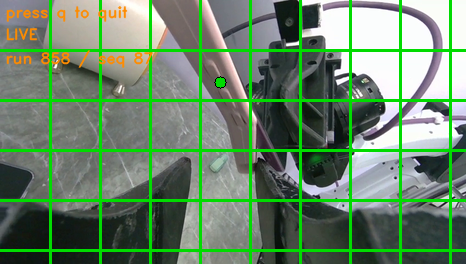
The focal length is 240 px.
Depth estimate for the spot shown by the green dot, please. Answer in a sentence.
The camera sees the spot shown by the green dot at a depth of 8.5 centimeters.

